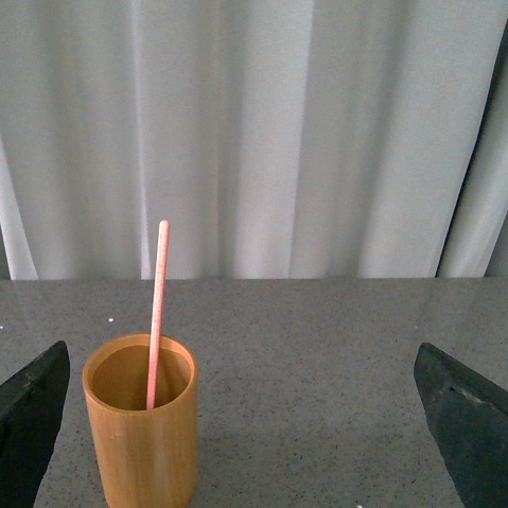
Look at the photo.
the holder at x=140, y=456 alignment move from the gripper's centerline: Left: 4.9 centimeters / down: 19.4 centimeters
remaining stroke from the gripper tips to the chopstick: 18.8 centimeters
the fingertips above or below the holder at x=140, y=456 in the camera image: Above
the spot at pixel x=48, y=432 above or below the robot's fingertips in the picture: Below
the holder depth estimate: 29.1 centimeters
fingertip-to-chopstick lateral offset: Left: 4.0 centimeters
